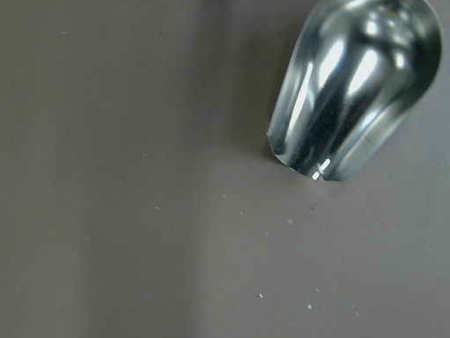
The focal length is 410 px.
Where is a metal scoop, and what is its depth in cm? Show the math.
Position in the image: (357, 87)
Endpoints: (304, 24), (434, 77)
Size in pixels = √((434 − 304)² + (77 − 24)²) = 140 px
True size ≈ 9.8 cm
Distance from the camera = focal length × true size ÷ size in pixels = 410 × 9.8 ÷ 140 = 28.7 cm
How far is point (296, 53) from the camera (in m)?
0.289
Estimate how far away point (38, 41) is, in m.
0.326
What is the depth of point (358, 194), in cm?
32.3
